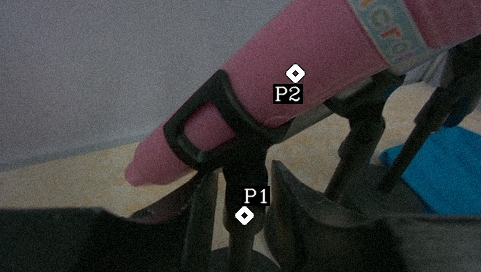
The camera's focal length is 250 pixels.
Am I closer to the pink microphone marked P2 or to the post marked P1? The post is the nearer one.
